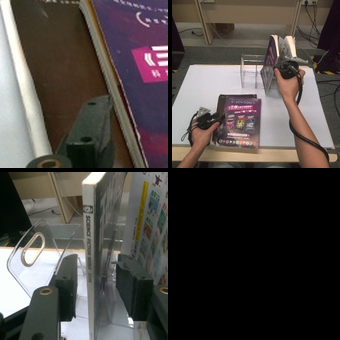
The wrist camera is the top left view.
the brown book near (x=60, y=60) camera depth: 0.160 m
measured depth of the point at (x=61, y=22): 0.183 m
true distance the brown book near (x=60, y=60) to the point at (x=61, y=22): 0.034 m
lens-to-point at (x=47, y=30) distance: 0.175 m
depth to the point at (x=102, y=158): 0.079 m
the point at (x=164, y=1) distance from viewpoint: 0.204 m
